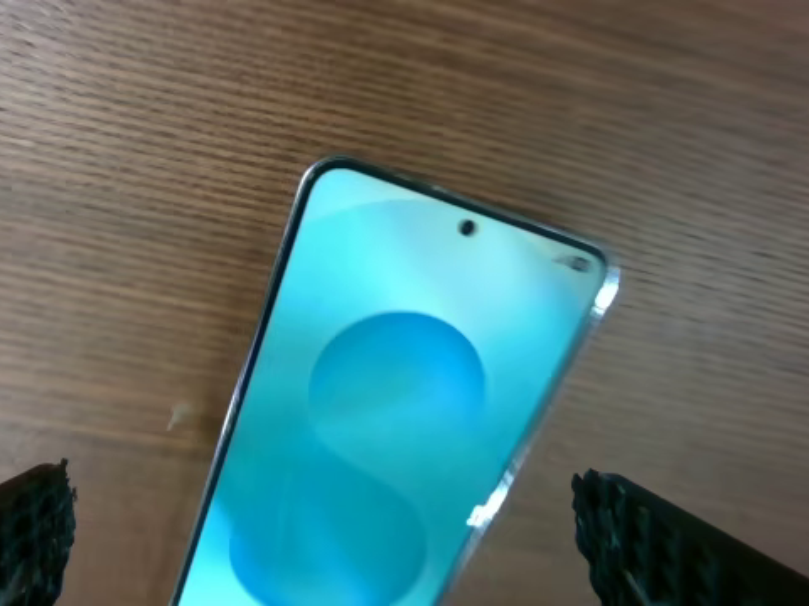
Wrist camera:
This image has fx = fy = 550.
sideways and up-down TCP shift to the phone at (439, 302): Right by 2.3cm, up by 2.0cm
the phone at (439, 302) along-axis distance ahead of gripper: 3.7cm
